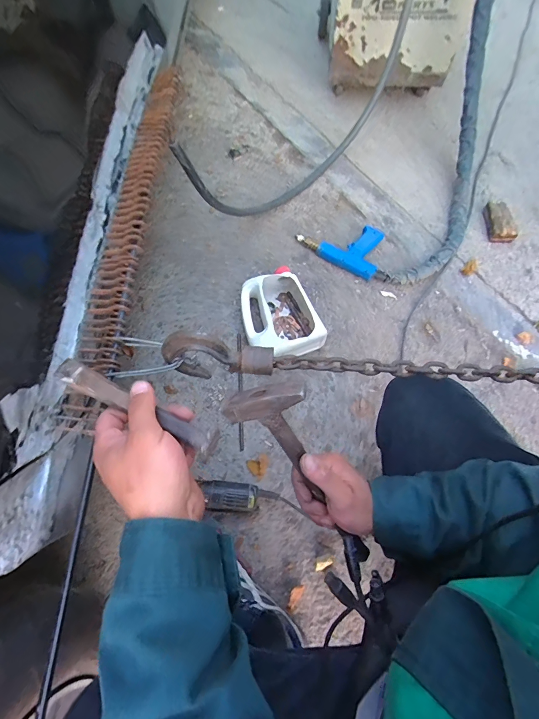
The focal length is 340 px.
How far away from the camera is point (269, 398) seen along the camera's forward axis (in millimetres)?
342

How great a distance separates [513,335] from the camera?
890mm

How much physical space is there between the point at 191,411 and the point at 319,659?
54.6 centimetres

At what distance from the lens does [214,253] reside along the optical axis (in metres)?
1.007

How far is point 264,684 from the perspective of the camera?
12.45 inches

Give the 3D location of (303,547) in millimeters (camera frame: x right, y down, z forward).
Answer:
(68, 382, 708)

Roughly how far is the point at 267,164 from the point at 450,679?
1279mm

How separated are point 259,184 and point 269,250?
0.276 metres

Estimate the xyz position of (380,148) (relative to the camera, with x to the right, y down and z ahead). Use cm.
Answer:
(37.4, -71.1, 115.1)

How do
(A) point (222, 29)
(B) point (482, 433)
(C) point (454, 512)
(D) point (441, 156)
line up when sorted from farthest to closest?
(A) point (222, 29)
(D) point (441, 156)
(B) point (482, 433)
(C) point (454, 512)

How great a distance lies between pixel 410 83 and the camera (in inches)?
45.78

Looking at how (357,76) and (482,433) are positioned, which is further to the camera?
(357,76)

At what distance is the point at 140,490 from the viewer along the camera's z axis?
0.261m

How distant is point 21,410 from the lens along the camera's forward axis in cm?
32.2

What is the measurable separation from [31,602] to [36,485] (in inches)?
5.70

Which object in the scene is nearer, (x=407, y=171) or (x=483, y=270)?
(x=483, y=270)

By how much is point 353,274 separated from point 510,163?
685 millimetres

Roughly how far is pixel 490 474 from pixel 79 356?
480 millimetres

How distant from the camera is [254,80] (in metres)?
1.314

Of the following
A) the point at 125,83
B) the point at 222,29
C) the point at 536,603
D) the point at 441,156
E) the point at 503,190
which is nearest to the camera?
the point at 536,603

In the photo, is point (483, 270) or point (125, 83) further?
point (483, 270)

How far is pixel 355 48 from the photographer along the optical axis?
1.078 m

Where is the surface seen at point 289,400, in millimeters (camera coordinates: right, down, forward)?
(19, 40, 339)
